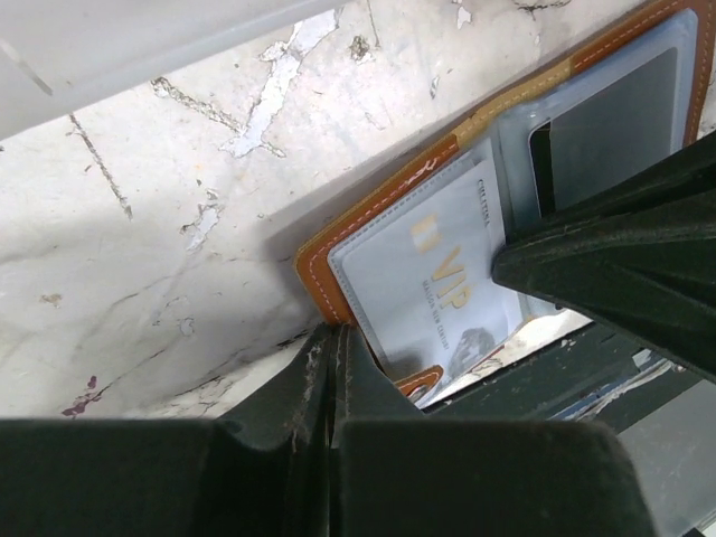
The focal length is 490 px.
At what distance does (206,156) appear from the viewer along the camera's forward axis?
11.3cm

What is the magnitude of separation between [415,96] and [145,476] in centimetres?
12.0

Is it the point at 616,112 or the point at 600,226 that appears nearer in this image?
the point at 600,226

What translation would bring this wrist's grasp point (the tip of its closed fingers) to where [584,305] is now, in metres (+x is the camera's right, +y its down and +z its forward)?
(0.078, -0.009, 0.005)

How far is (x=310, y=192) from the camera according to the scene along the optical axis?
0.131 m

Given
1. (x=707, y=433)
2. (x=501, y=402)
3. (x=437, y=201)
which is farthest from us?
(x=707, y=433)

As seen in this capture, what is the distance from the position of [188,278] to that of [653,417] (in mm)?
356

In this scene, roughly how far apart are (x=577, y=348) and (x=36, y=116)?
0.248 meters

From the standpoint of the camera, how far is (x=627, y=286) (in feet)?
0.468

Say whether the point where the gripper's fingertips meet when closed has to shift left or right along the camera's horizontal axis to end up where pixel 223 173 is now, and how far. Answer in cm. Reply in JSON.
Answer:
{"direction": "left", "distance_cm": 2.6}

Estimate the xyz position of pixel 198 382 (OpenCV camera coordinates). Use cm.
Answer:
(-4.8, 3.4, 14.5)

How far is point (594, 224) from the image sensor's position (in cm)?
13.8

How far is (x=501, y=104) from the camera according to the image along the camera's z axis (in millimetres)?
141

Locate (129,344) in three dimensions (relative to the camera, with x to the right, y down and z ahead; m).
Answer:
(-0.060, 0.020, 0.128)

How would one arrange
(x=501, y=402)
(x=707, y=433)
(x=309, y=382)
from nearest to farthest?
1. (x=309, y=382)
2. (x=501, y=402)
3. (x=707, y=433)

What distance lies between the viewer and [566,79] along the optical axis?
14.5 cm

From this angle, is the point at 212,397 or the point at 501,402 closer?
the point at 212,397

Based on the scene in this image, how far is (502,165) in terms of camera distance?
0.147 m

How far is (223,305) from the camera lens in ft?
0.444

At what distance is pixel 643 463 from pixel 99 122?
0.453m

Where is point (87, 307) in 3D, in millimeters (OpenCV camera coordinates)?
(-66, 9, 118)

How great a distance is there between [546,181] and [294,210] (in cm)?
8.3

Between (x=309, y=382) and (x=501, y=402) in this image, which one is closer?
(x=309, y=382)

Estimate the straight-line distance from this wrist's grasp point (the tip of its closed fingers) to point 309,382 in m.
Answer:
0.054

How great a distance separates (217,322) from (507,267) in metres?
0.092

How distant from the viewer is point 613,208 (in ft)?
0.452

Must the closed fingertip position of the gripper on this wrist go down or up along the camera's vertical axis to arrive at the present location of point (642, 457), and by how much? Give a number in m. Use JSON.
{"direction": "down", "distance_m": 0.130}
